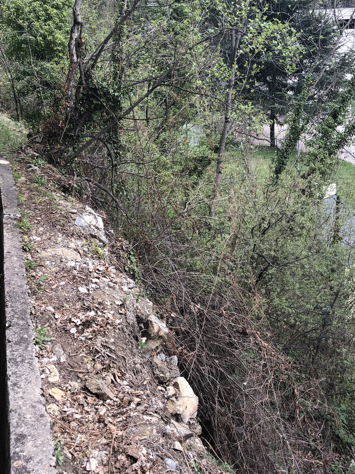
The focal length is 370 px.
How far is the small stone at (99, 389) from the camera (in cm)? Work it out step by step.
Endpoints: (87, 379), (112, 398)
True span ≈ 25.7 cm
Span in pixels = √((112 - 87)² + (398 - 379)²) = 31 px
Depth = focal length × true span / span in pixels = 370 × 25.7 / 31 = 306.7 cm
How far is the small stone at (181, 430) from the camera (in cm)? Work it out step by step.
Endpoints: (170, 420), (192, 436)
True span ≈ 24.3 cm
Span in pixels = √((192 - 170)² + (436 - 420)²) = 27 px
Depth = focal length × true span / span in pixels = 370 × 24.3 / 27 = 333.0 cm
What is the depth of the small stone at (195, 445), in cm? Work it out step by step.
Endpoints: (191, 436), (200, 453)
True span ≈ 17.3 cm
Span in pixels = √((200 - 191)² + (453 - 436)²) = 19 px
Depth = focal length × true span / span in pixels = 370 × 17.3 / 19 = 336.9 cm
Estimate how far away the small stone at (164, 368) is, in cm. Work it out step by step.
Endpoints: (163, 353), (163, 382)
True span ≈ 31.2 cm
Span in pixels = 382 - 353 = 29 px
Depth = focal length × true span / span in pixels = 370 × 31.2 / 29 = 398.1 cm
